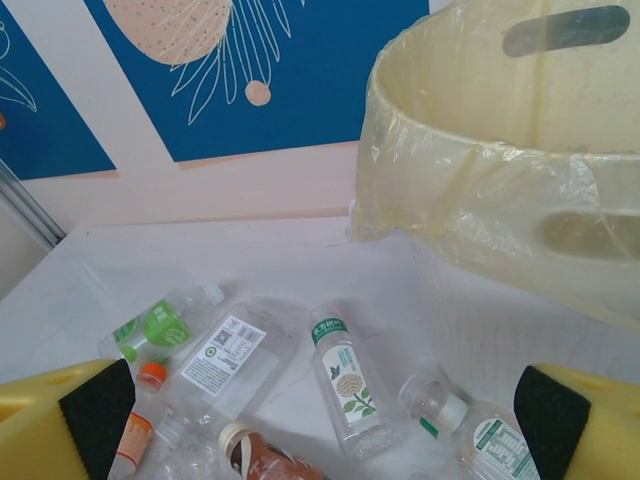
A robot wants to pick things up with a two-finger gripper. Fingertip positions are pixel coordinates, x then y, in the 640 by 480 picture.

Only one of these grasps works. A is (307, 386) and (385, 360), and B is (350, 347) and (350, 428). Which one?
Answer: A

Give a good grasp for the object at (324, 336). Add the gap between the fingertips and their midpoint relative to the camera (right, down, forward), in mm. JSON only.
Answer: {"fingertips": [[309, 384], [379, 355]], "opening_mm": 77, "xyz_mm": [27, 133, 401]}

